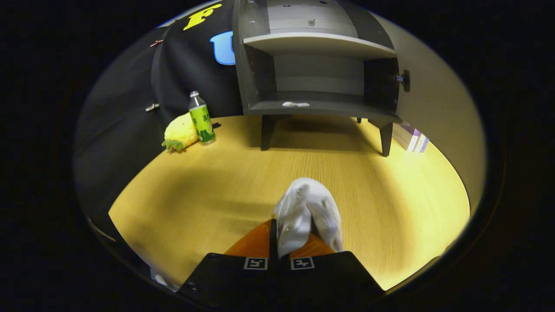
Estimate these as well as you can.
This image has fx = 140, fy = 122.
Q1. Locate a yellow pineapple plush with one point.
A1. (x=180, y=133)

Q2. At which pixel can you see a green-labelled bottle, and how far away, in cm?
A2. (x=201, y=118), 37.7 cm

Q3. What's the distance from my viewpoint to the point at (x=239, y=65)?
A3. Looks like 22.3 cm.

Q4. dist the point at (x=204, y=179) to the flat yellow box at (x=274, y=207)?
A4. I don't see any flat yellow box in this image.

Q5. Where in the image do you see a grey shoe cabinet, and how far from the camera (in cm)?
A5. (x=321, y=74), 42.7 cm

